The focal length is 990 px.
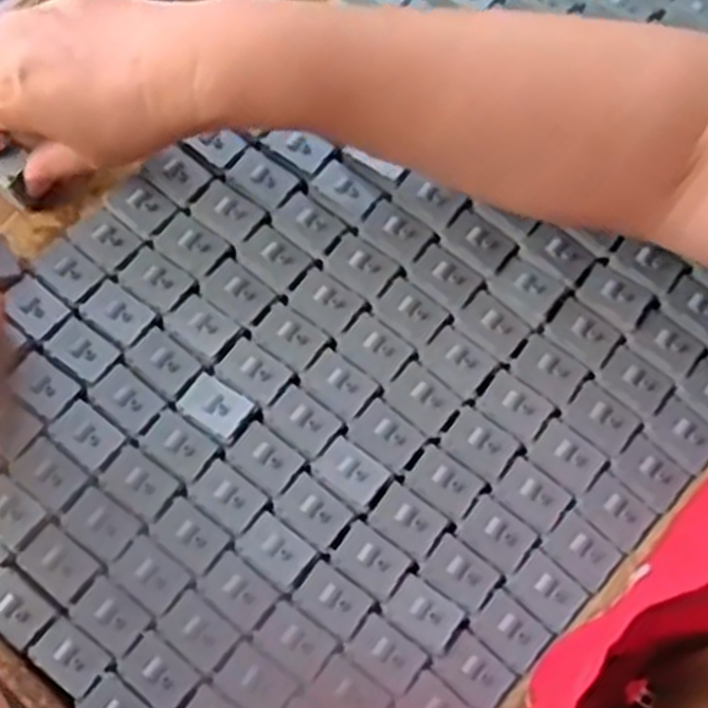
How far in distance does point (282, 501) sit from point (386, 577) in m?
0.055

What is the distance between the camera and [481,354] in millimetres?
449

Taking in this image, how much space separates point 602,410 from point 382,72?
177 mm

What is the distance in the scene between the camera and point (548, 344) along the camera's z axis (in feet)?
1.478

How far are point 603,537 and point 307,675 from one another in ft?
0.461

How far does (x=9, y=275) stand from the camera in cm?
44.4

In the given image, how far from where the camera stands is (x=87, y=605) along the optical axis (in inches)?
16.40

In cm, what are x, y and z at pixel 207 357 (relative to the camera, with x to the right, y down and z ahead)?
(-6.6, 0.2, 44.2)

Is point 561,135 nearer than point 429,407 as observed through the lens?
Yes

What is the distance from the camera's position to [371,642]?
0.414 meters

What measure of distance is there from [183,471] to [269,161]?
0.498 ft

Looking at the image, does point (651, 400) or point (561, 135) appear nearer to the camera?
point (561, 135)

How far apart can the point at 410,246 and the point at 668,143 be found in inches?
4.85

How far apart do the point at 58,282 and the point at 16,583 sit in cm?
13.6

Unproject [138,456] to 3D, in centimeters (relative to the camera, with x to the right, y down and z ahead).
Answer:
(-9.5, 4.5, 42.8)

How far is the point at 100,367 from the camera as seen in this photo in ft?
1.438

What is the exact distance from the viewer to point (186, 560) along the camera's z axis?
420 millimetres

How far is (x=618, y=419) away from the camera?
44.5 centimetres

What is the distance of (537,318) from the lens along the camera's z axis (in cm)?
45.2

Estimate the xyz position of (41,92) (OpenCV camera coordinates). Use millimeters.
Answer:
(-125, -104, 388)

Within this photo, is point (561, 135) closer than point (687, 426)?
Yes
